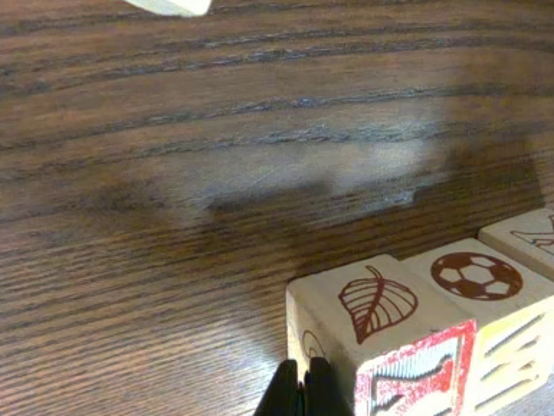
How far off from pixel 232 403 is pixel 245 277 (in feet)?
0.114

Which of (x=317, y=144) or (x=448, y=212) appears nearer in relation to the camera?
(x=317, y=144)

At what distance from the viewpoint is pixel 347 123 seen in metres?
0.099

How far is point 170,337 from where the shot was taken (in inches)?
3.94

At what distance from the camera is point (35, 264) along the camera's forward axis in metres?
0.084

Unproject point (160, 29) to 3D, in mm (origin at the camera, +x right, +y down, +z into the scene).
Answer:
(-19, -29, 79)

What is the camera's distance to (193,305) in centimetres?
10.0

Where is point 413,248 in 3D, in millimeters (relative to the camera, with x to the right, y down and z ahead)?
(36, 11, 121)

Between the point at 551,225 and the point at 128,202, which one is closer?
the point at 128,202

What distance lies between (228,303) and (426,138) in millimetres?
60

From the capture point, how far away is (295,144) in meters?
0.096

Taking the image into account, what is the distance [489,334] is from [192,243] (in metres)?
0.065

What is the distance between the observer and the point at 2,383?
8.9 cm

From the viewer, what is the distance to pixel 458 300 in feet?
0.333

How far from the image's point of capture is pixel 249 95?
8.9cm

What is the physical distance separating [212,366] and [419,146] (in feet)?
0.231

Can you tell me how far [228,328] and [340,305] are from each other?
0.086ft

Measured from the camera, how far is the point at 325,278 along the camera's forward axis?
107 mm

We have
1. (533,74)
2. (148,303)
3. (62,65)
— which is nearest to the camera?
(62,65)

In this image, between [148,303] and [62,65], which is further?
[148,303]

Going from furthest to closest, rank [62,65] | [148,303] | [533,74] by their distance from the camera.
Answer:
[533,74], [148,303], [62,65]

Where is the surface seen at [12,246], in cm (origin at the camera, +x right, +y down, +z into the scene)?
(-4.5, 0.7, 8.2)

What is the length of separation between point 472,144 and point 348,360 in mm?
65
